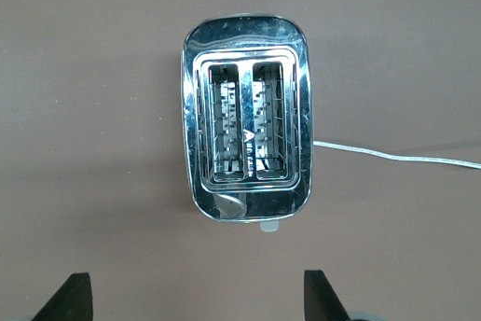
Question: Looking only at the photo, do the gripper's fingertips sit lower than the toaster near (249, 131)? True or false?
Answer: True.

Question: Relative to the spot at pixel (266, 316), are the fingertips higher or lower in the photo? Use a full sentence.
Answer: In the photo, the fingertips appear higher than the spot at pixel (266, 316).

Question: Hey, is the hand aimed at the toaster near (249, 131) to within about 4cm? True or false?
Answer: False.

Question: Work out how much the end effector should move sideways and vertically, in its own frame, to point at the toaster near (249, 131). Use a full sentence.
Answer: To center the toaster near (249, 131) on the tool axis, the gripper moves 4.6cm to the right and 4.6cm up.

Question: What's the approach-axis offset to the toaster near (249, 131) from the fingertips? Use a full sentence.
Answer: The axial distance from the jaws to the toaster near (249, 131) is 28.2cm.

